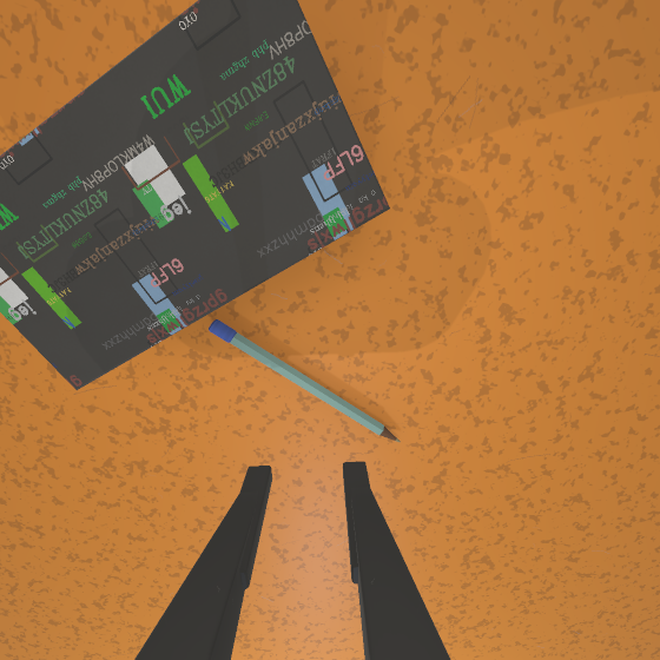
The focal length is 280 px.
Tell me whether the box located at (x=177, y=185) sits left of the fingers. Return a boolean.
true
whats the distance to the pencil from the gripper fingers
(Unit: inches) Reply in plain English.
Right now, the pencil is 2.8 inches from the gripper tips.
Looking down the gripper's axis, how far ahead of the tips is the box, in inches? Reply in plain English.
Ignoring sideways offset, the box is ahead of the fingertips along the gripper's axis by 0.8 inches.
distance from fingertips to point (x=357, y=222), in inches? Reply in plain English.
From the fingertips, the distance to point (x=357, y=222) comes to 3.9 inches.
camera view, up or down, to get the fingers pointed at the box
Reply in plain English.
Judging by the wrist camera, the tool tip reaches alignment with the box by moving up.
Point (x=271, y=226), left of the hand or right of it? Reply in plain English.
Horizontally, point (x=271, y=226) is offset from the gripper to the left.
I'm the arm. In my wrist camera, how far is point (x=271, y=226) above or below where I'm pointing, in inches? Reply in plain English.
The up/down move of the end effector in its own frame that lines it up with point (x=271, y=226) is 3.7 inches up.
